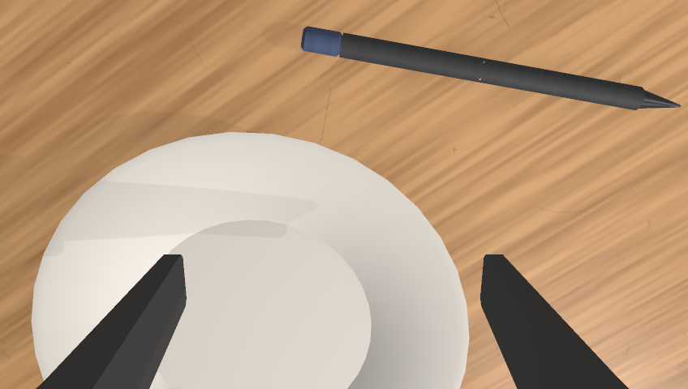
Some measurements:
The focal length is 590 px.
1. If the end effector wanted to touch pixel [240, 28], how should it shift along each of its own axes? Round it.
left 3 cm, up 7 cm and forward 4 cm
2. What tool-frame translation puts the tip on the pen @ [479, 70]? Round it.
right 5 cm, up 5 cm and forward 3 cm
3. how much further does the gripper need to advance to be level with the plate @ [261, 269]
Round it.
roughly 3 cm
4. Relative to where the hand is now, is the plate @ [261, 269] left or right?
left
5. In image terms, is pixel [398, 241] left of the end effector?
no
6. How big is the sideways gap from the hand to pixel [395, 284], and which way? Round it.
right 2 cm
7. Given the gripper's current pointing direction, how far ahead of the fingertips is pixel [395, 284]? Round it.
roughly 3 cm
